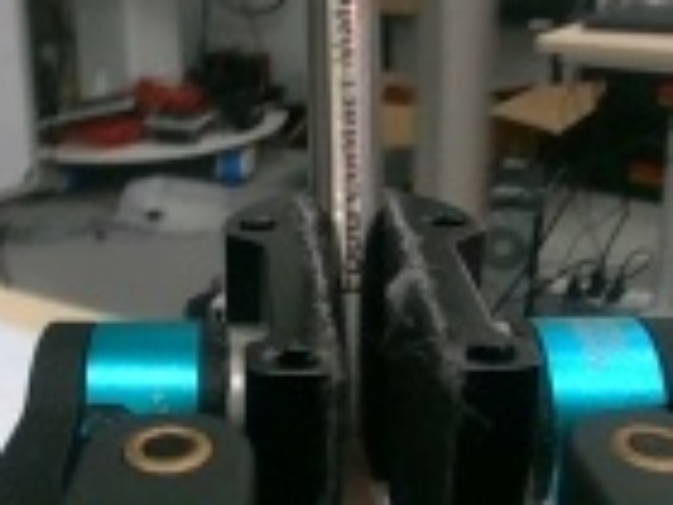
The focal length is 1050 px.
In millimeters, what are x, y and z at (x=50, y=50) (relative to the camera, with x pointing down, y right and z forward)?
(-640, -910, 3233)

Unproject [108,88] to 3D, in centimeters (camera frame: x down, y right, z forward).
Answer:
(-52.7, -74.1, 331.1)

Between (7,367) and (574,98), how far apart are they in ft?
7.844

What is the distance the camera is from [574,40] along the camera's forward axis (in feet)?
5.502

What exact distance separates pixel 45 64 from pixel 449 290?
332.4cm

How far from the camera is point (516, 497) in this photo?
0.082m

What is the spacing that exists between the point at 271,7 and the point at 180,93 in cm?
58.8

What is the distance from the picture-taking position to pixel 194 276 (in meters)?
2.582

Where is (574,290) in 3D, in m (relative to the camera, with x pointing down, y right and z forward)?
(0.084, 0.510, 2.335)

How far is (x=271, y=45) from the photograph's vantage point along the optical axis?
11.912ft

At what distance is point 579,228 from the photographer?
8.923 ft

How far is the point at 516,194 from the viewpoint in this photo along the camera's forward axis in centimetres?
184.6

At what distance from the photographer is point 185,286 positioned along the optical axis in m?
2.511

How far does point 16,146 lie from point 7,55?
25.5 cm

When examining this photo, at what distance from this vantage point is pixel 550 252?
255.1 centimetres

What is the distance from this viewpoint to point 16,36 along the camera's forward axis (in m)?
2.804

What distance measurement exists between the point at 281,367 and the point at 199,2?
3.666 meters
